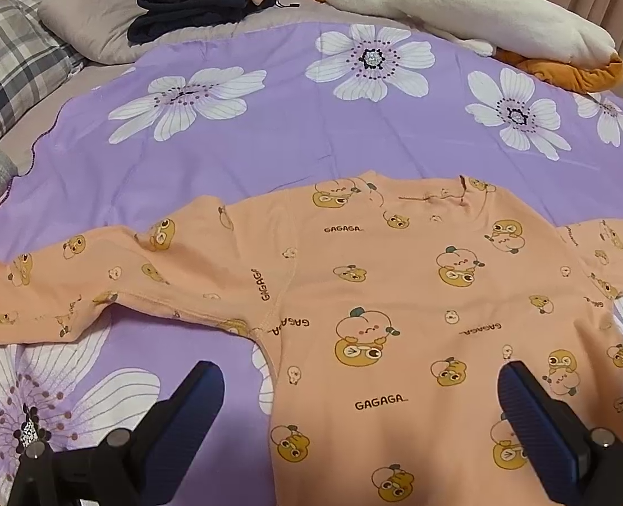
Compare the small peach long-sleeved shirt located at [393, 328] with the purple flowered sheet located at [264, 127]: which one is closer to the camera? small peach long-sleeved shirt
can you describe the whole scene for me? a peach long-sleeved shirt with little cartoon characters and the word "gagaga" printed on it is spread out on a purple sheet with big white flowers. two dark gripper fingers reach in from the bottom of the view. along the far edge there's a plaid cushion or pillow, some dark folded fabric and a soft white and orange item.
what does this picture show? it shows a peach cartoon-print shirt laid out on a purple floral sheet, with a gripper's two dark fingers in front of it.
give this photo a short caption peach cartoon shirt laid out on purple floral bedding
